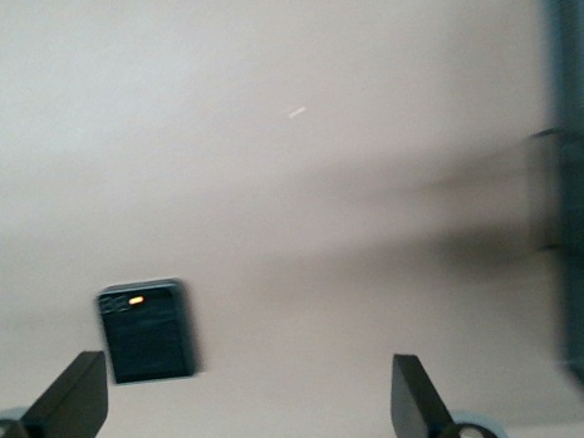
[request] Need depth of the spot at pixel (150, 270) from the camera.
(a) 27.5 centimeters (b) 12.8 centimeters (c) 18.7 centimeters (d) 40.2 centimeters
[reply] (d)
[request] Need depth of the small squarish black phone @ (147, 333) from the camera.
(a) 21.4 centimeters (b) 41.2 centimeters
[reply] (b)
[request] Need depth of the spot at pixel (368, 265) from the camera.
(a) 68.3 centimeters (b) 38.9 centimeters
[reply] (b)
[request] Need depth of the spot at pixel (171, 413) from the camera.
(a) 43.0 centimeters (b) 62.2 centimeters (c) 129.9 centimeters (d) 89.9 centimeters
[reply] (a)
